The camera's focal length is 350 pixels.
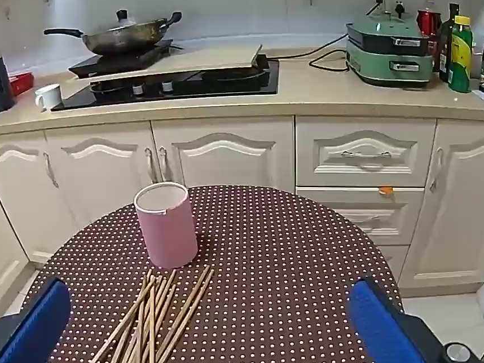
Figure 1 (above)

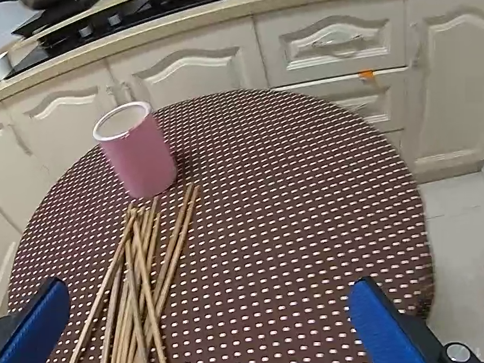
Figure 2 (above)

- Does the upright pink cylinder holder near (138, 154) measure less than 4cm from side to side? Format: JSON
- {"answer": false}
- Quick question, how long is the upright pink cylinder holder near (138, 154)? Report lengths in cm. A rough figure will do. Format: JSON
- {"answer_cm": 13}
